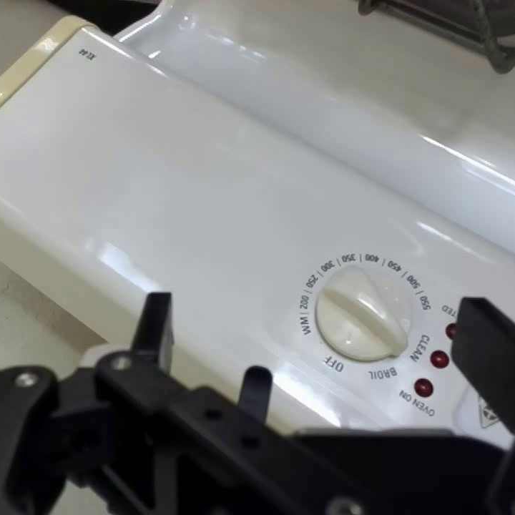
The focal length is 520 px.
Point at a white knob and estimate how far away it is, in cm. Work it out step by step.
Position in the image: (361, 330)
Edge pixels: (327, 280), (382, 358)
Span in pixels = sqrt((382 - 327)^2 + (358 - 280)^2) = 95 px
Actual span ≈ 4.9 cm
Depth = focal length * actual span / span in pixels = 520 * 4.9 / 95 = 26.8 cm
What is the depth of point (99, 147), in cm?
33.7
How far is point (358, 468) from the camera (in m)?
0.087
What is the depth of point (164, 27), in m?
0.461
